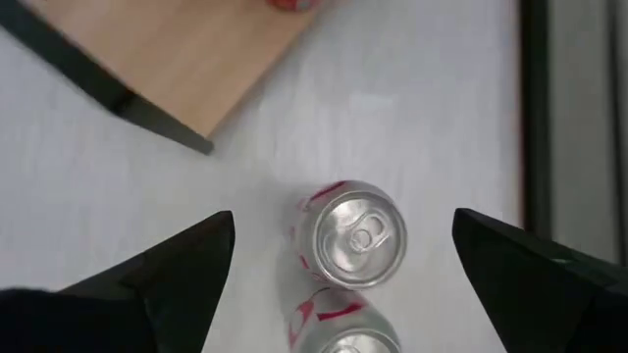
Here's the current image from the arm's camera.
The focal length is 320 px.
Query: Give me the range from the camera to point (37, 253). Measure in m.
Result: 0.255 metres.
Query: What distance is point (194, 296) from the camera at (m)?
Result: 0.080 metres.
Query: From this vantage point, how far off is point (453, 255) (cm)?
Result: 31.7 centimetres.
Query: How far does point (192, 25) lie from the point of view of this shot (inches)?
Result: 9.3 inches.
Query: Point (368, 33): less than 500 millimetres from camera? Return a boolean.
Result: True
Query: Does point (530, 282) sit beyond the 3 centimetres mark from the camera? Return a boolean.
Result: True
